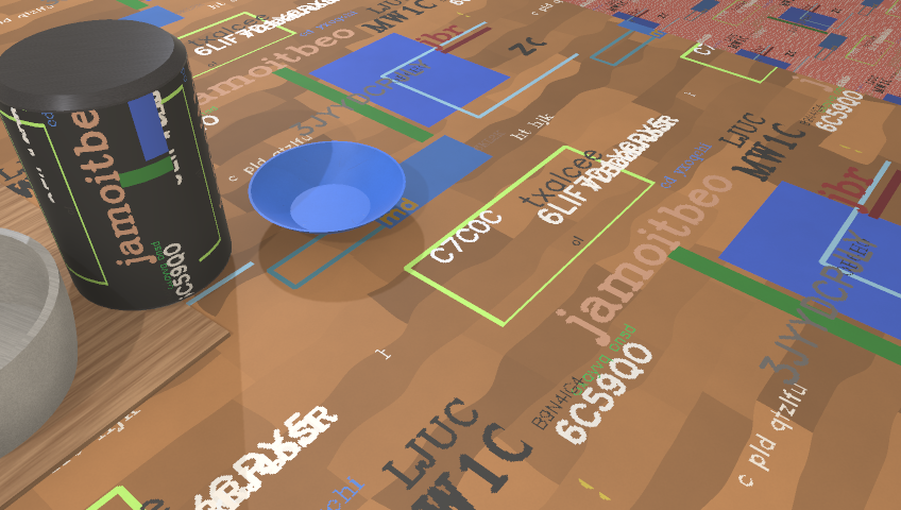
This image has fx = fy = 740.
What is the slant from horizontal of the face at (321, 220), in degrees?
Approximately 0 deg.
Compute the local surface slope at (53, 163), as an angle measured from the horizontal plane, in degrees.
Approximately 90 deg.
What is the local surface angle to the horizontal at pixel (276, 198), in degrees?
Approximately 39 deg.
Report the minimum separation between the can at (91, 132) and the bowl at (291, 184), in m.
Approximately 0.014 m.
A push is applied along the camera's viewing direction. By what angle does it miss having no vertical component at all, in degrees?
Approximately 41 deg.
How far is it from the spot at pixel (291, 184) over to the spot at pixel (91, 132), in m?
Approximately 0.138 m.
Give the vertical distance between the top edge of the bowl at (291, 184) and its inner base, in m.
Approximately 0.016 m.
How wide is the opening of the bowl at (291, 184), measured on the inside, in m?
Approximately 0.078 m.
